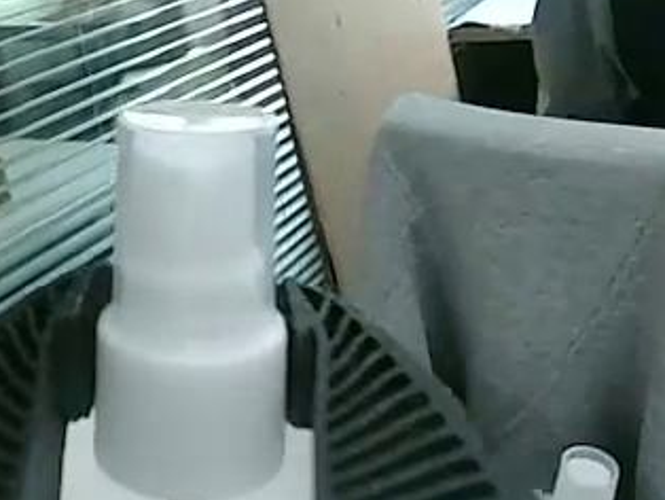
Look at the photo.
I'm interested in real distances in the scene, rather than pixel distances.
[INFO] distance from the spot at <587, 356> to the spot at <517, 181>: 11 centimeters.
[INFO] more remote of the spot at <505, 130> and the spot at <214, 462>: The spot at <505, 130>.
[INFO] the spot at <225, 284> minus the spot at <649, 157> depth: -40 centimeters.
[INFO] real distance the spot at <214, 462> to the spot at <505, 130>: 46 centimeters.
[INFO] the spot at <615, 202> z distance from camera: 54 centimeters.
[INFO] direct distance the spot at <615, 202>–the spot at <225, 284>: 45 centimeters.
